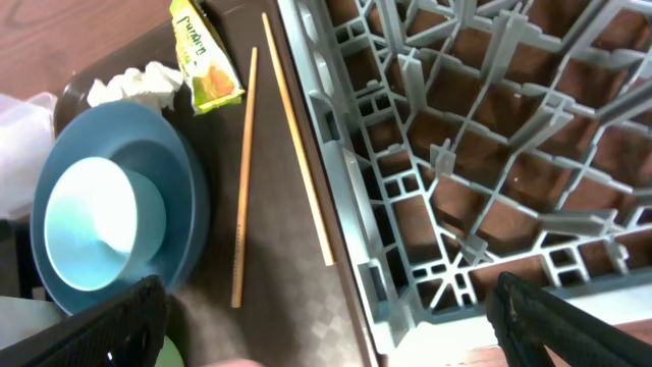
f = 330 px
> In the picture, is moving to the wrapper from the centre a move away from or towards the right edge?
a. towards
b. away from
b.
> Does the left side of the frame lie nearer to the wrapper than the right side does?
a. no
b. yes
b.
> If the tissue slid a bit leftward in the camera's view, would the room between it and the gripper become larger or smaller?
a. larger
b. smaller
a.
